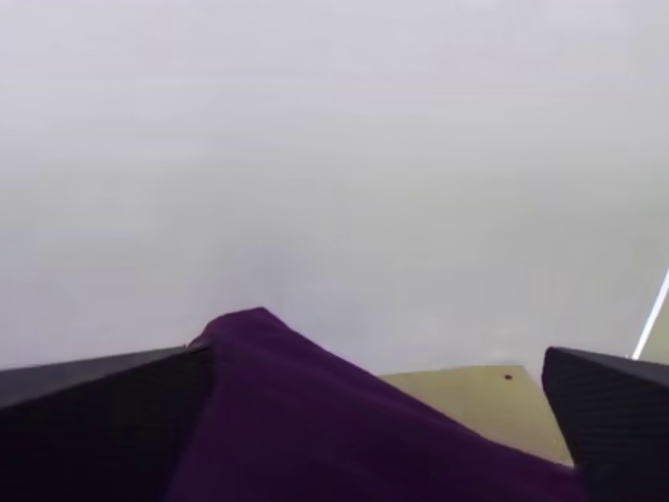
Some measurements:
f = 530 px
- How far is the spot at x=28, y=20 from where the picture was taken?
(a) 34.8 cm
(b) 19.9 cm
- a
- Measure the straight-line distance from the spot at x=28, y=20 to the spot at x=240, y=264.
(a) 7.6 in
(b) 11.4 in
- b
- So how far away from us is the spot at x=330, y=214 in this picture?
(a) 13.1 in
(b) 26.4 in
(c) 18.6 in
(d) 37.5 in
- c
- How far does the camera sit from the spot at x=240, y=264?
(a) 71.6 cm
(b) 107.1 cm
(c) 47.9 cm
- c
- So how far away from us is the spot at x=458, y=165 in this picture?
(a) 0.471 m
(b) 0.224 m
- a
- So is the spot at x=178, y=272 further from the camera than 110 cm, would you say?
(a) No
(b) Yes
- a
